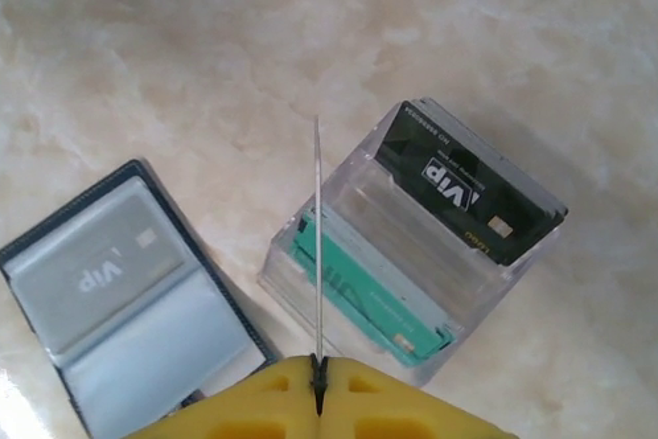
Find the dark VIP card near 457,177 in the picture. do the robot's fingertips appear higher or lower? The robot's fingertips are lower in the picture.
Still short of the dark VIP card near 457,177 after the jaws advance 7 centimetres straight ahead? yes
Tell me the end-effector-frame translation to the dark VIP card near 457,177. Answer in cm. Shift 7 centimetres right, 3 centimetres down and 16 centimetres forward.
